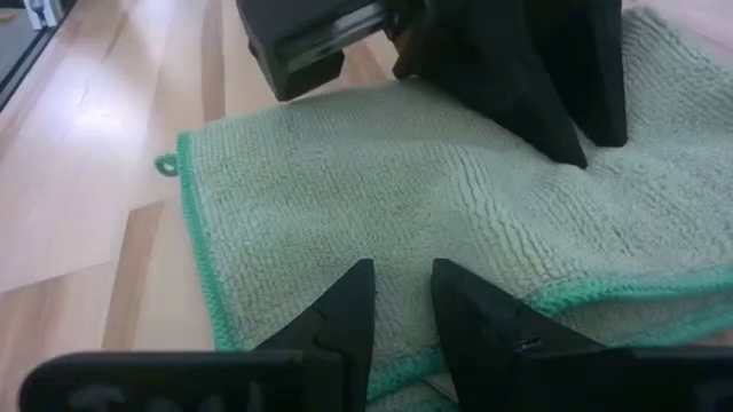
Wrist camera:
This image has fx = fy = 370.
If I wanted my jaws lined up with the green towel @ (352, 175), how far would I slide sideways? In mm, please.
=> left 17
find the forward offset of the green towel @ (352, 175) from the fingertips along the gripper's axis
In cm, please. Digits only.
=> 4.5
